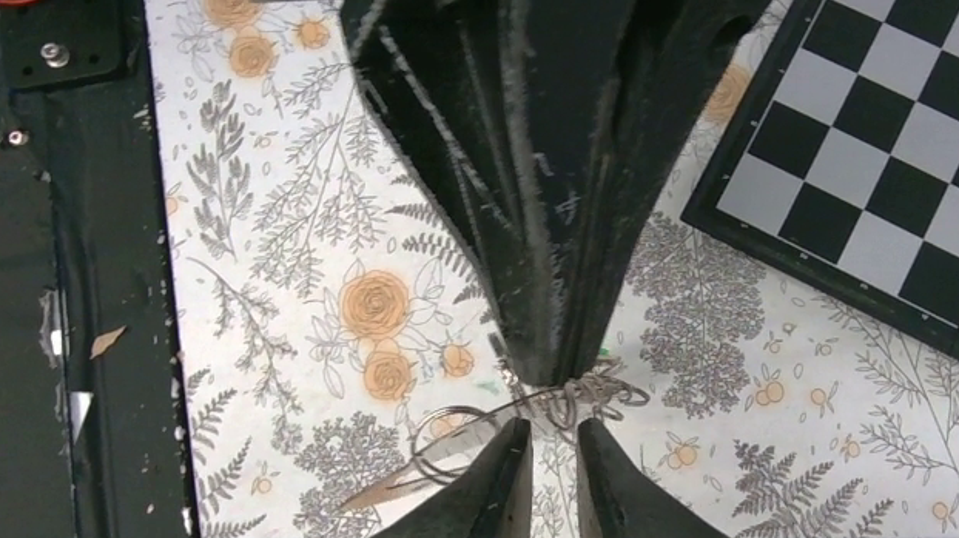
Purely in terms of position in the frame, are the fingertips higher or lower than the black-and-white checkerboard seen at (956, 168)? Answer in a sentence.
The fingertips are lower in the frame.
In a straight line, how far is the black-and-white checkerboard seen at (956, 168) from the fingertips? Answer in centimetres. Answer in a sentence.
The gap between the jaw tips and the black-and-white checkerboard is about 32.8 centimeters.
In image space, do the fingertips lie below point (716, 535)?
No.
